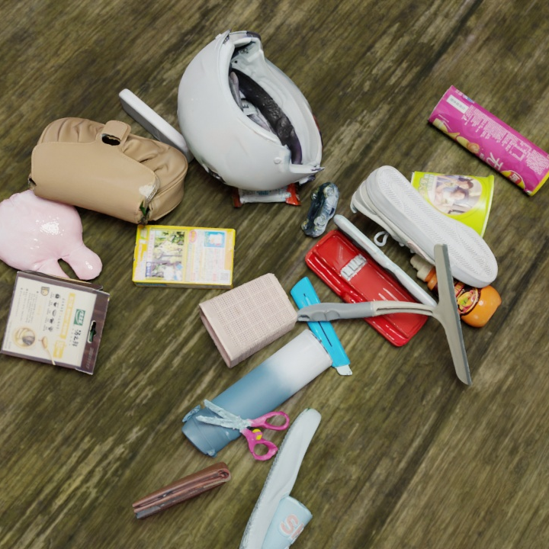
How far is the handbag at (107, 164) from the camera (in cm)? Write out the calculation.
Edges: (33, 148), (184, 189)
Physical span ≈ 22.0 cm
Span in the image = sqrt((184 - 33)^2 + (189 - 148)^2) = 156 px
Focal length ≈ 700 px
Distance = focal length * physical span / span in the image = 700 * 22.0 / 156 = 98.7 cm
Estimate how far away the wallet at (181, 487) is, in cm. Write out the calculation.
Edges: (133, 511), (229, 469)
Physical span ≈ 13.5 cm
Span in the image = sqrt((229 - 133)^2 + (511 - 469)^2) = 105 px
Distance = focal length * physical span / span in the image = 700 * 13.5 / 105 = 90.0 cm
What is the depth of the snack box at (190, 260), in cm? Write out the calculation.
Edges: (133, 255), (233, 260)
Physical span ≈ 14.5 cm
Span in the image = sqrt((233 - 133)^2 + (260 - 255)^2) = 100 px
Distance = focal length * physical span / span in the image = 700 * 14.5 / 100 = 101.5 cm
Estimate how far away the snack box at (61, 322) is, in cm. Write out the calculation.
Edges: (8, 312), (102, 332)
Physical span ≈ 12.9 cm
Span in the image = sqrt((102 - 8)^2 + (332 - 312)^2) = 96 px
Distance = focal length * physical span / span in the image = 700 * 12.9 / 96 = 94.1 cm
